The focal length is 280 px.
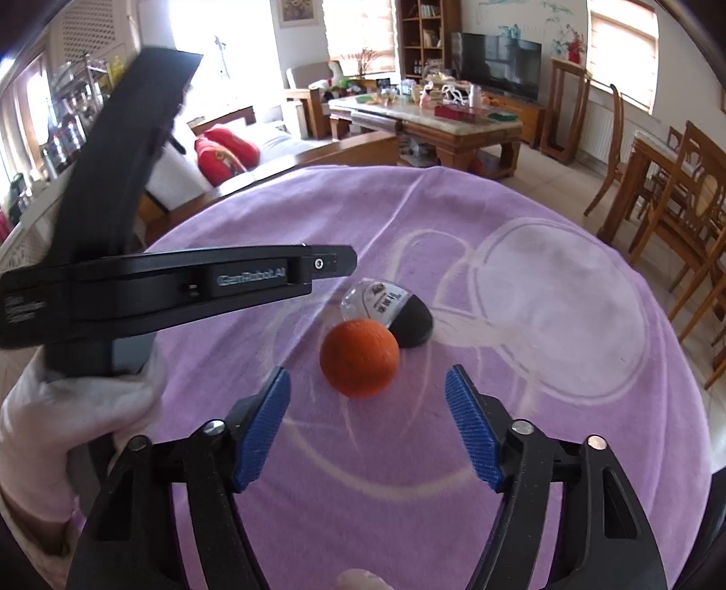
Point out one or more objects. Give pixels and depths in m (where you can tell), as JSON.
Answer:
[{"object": "purple cloth", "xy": [575, 420], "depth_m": 0.114}, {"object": "small clear container", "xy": [385, 313]}]

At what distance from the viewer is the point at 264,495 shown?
108 mm

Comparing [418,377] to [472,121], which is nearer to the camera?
[418,377]

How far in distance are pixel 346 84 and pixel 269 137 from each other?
57.99 inches

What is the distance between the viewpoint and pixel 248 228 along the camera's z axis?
0.246 m

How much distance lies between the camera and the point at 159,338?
0.564ft

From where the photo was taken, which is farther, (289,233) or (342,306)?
(289,233)

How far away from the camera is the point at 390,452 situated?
0.121m

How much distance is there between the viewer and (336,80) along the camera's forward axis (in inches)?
94.64

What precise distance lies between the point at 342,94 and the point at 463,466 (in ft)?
10.296

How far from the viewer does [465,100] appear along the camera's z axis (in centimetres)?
144.6

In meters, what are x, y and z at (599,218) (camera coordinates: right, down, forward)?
(1.693, -0.614, 1.424)

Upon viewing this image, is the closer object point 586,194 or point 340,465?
point 340,465

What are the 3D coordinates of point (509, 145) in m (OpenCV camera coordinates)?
(1.037, -1.134, 1.571)

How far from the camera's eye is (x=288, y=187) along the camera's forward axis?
0.282 m

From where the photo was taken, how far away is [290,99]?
2437 millimetres

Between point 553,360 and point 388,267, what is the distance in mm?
129

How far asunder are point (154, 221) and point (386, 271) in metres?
0.837
